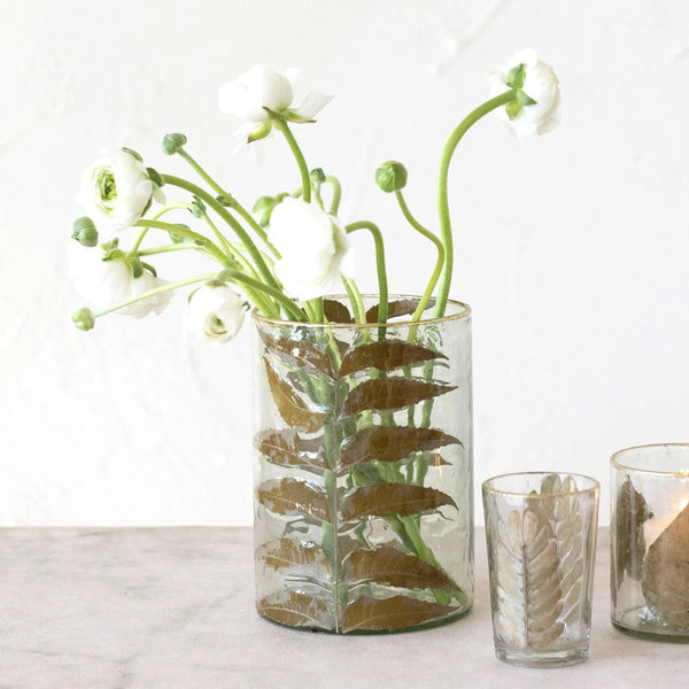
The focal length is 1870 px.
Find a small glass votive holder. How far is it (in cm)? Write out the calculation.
Position in the image: (542, 564)
Edge pixels: (540, 472), (542, 665)
Span in pixels = sqrt((542 - 540)**2 + (665 - 472)**2) = 193 px
Real span ~ 10.9 cm
Depth = focal length * real span / span in pixels = 1870 * 10.9 / 193 = 105.6 cm
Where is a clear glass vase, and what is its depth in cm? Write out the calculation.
Position in the image: (364, 471)
Edge pixels: (360, 632), (369, 299)
Span in pixels = sqrt((369 - 360)**2 + (632 - 299)**2) = 333 px
Real span ~ 19.9 cm
Depth = focal length * real span / span in pixels = 1870 * 19.9 / 333 = 111.8 cm
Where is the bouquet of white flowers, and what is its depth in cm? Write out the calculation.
Position in the image: (320, 363)
Edge pixels: (224, 87), (412, 625)
Span in pixels = sqrt((412 - 224)**2 + (625 - 87)**2) = 570 px
Real span ~ 34.0 cm
Depth = focal length * real span / span in pixels = 1870 * 34.0 / 570 = 111.5 cm
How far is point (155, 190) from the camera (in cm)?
106.8
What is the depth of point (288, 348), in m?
1.11
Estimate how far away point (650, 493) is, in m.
1.09
